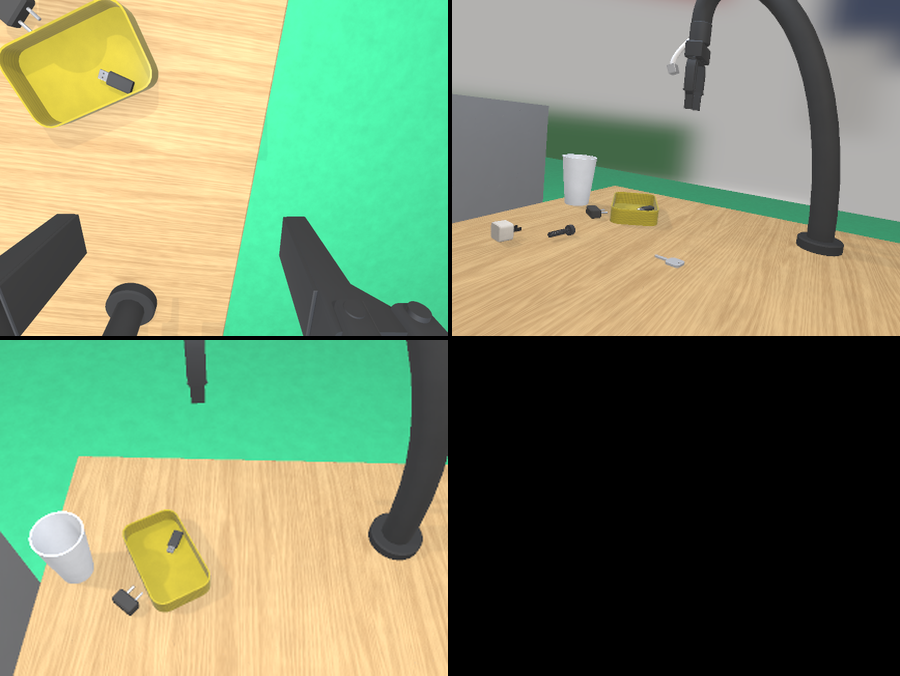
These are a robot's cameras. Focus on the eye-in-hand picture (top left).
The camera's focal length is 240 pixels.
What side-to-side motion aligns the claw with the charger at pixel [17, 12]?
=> Roughly 0.224 metres left for the charger at pixel [17, 12].
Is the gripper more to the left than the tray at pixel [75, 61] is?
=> no
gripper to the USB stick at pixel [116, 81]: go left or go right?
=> Left, I think.
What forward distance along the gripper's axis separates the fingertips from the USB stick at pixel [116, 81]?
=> Still 0.246 metres.
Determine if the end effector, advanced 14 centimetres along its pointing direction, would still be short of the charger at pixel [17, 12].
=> yes
